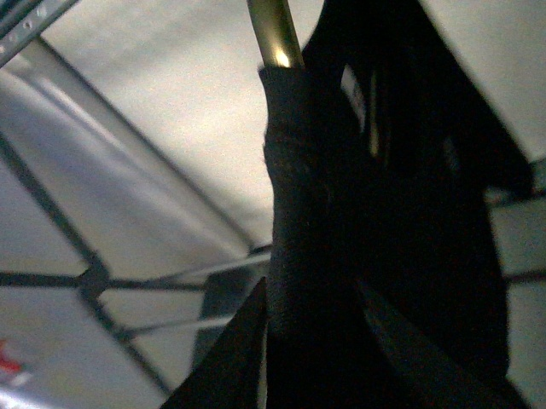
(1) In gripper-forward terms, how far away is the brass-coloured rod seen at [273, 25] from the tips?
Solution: Approximately 3.5 centimeters
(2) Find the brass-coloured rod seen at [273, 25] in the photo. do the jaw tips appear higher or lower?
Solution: Lower
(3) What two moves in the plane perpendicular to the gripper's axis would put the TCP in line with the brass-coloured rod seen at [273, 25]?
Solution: Left by 0.8 centimeters, up by 6.7 centimeters
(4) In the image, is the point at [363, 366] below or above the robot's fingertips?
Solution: Below
